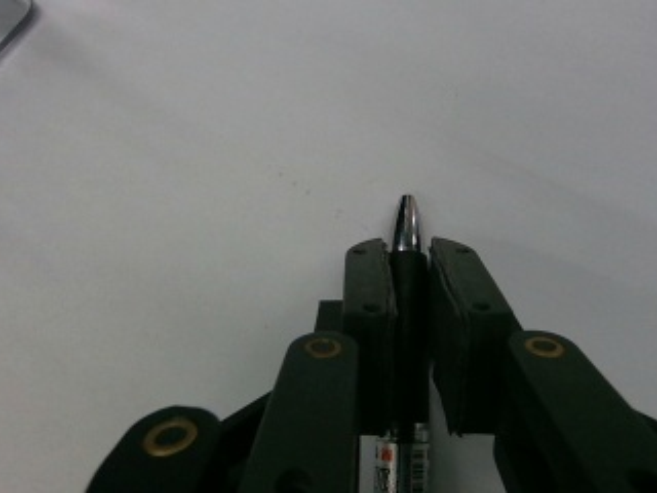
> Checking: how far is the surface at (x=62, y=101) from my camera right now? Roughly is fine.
approx. 145mm
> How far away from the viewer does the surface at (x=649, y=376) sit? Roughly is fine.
approx. 98mm
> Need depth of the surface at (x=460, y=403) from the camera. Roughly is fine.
approx. 72mm
